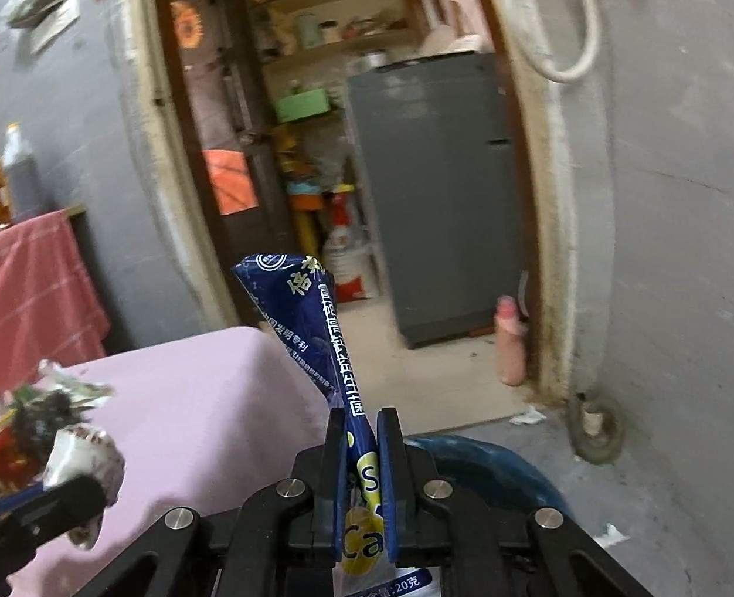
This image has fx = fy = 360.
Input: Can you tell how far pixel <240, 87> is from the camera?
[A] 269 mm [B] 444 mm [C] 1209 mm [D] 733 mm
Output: [C] 1209 mm
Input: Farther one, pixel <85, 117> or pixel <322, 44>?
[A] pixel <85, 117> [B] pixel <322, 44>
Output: [B] pixel <322, 44>
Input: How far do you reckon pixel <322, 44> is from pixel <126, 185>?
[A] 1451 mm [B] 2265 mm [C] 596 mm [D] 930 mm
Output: [A] 1451 mm
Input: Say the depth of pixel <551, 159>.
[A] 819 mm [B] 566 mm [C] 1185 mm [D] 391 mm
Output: [B] 566 mm
